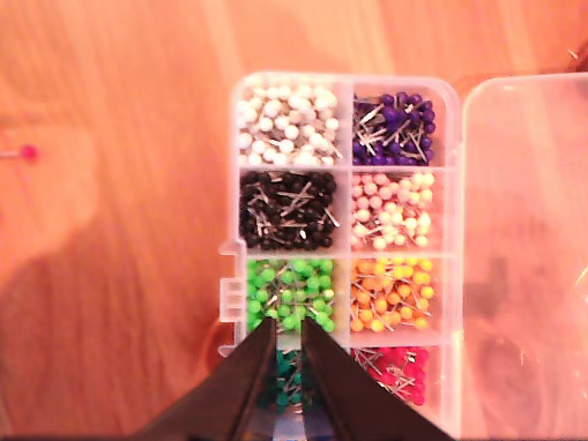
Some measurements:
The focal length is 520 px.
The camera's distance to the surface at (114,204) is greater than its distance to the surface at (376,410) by 6.8 cm.
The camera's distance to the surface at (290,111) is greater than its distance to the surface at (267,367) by 4.9 cm.
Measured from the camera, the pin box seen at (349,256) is 15.3 cm away.
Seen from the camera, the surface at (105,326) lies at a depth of 15.4 cm.
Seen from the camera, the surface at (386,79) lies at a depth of 15.2 cm.
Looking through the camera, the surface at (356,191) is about 15.9 cm away.
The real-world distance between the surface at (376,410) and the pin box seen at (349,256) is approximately 7.0 cm.
